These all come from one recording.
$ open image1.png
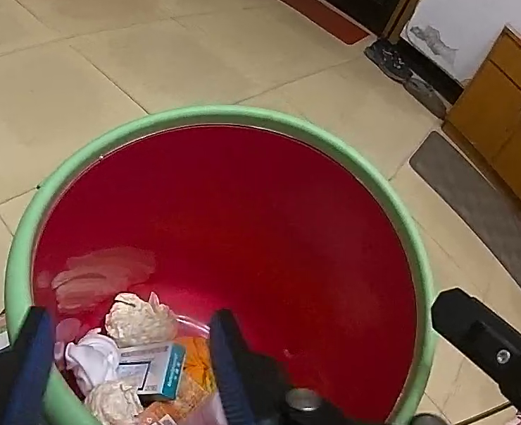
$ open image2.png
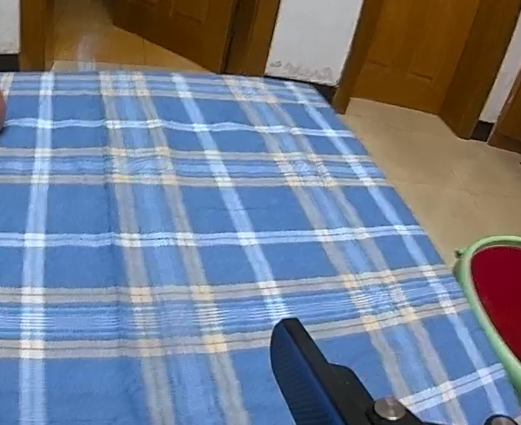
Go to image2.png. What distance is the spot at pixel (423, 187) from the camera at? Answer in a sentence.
The z-distance from the camera to the spot at pixel (423, 187) is 1678 millimetres.
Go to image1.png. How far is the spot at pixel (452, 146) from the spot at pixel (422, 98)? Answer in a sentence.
The direct distance between the spot at pixel (452, 146) and the spot at pixel (422, 98) works out to 318 millimetres.
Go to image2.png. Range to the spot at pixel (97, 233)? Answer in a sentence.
Seen from the camera, the spot at pixel (97, 233) lies at a depth of 280 millimetres.
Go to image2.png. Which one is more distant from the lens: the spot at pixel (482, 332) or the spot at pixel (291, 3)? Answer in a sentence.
As for the spot at pixel (482, 332) and the spot at pixel (291, 3), the farther away is the spot at pixel (291, 3).
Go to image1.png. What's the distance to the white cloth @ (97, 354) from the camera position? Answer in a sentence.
The white cloth @ (97, 354) lies at roughly 330 millimetres from the camera.
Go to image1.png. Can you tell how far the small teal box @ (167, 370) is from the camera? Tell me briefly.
The small teal box @ (167, 370) sits 345 millimetres from the camera.
